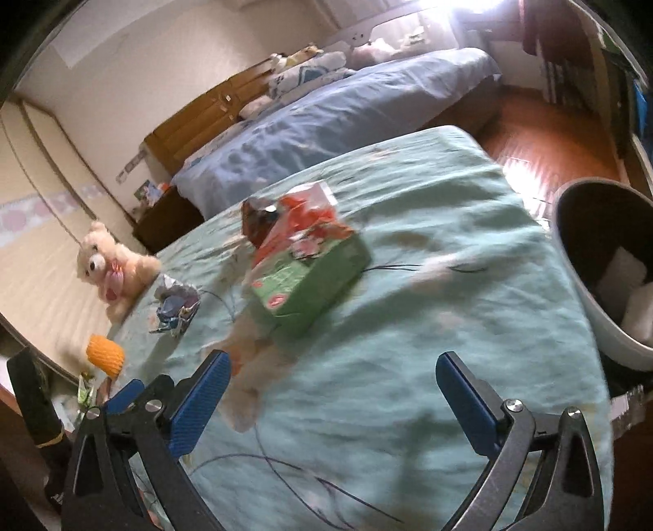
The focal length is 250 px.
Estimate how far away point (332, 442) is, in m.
0.120
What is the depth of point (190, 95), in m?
1.654
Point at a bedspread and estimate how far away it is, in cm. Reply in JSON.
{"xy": [345, 408], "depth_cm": 13.1}
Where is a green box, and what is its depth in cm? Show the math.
Position in the image: (298, 290)
Opposite edges: (269, 315), (342, 239)
Span in the image = sqrt((342 - 269)^2 + (315 - 239)^2) = 105 px
Actual span: about 7.1 cm
Distance = focal length * actual span / span in the image = 250 * 7.1 / 105 = 16.9 cm
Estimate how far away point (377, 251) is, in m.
0.194
